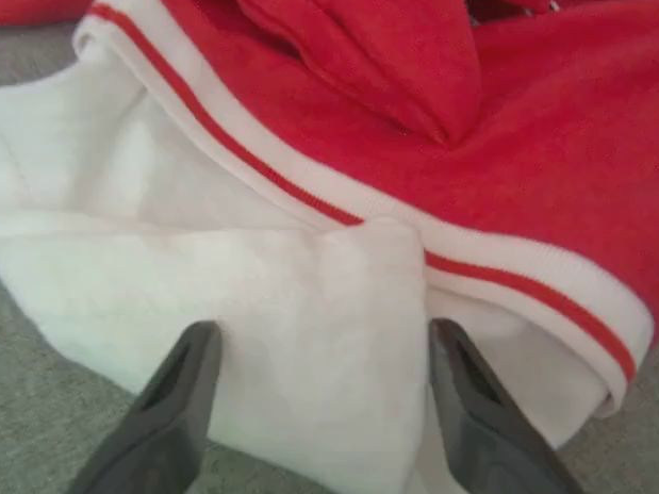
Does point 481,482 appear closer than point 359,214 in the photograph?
Yes

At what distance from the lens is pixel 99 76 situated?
12.3cm

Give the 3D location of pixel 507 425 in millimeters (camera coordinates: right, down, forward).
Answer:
(26, 26, 76)

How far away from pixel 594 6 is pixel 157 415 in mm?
159

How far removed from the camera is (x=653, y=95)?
138 millimetres

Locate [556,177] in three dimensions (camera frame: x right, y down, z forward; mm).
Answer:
(55, -17, 126)

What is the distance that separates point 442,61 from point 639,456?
0.106 metres

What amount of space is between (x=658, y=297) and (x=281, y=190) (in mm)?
89

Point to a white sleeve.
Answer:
(263, 294)

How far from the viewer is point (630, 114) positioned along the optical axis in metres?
0.135

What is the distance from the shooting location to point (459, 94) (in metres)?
0.129

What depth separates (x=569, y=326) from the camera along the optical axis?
0.106 meters

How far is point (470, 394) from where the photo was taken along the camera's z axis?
0.082 metres

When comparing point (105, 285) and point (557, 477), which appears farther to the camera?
point (105, 285)

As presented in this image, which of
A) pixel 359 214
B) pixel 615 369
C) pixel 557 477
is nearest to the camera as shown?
pixel 557 477

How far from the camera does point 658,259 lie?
0.111 meters

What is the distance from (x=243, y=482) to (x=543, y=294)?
7.3 centimetres

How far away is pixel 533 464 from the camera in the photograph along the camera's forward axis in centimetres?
6.9
